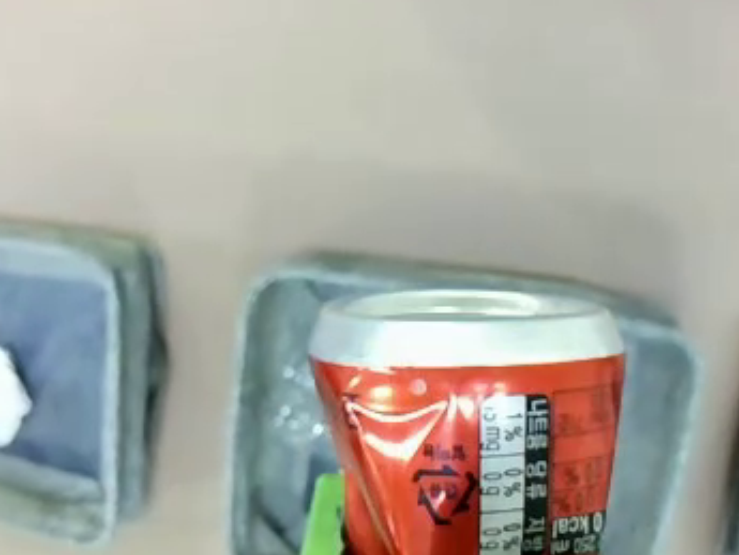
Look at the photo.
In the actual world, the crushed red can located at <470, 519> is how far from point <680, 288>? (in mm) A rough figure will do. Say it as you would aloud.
Four hundred sixty-one millimetres.
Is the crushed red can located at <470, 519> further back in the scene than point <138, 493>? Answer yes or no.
No.
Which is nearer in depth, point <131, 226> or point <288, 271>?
Point <288, 271>.
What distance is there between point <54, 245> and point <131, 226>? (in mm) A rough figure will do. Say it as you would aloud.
Seventy-six millimetres.
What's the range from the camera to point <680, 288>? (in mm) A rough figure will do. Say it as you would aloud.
Five hundred fifteen millimetres.
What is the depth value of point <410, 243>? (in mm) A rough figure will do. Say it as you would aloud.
Five hundred thirty-nine millimetres.
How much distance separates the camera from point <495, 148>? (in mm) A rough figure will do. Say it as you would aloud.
Five hundred twenty-three millimetres.
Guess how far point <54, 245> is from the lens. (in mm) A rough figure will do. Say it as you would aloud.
Five hundred one millimetres.
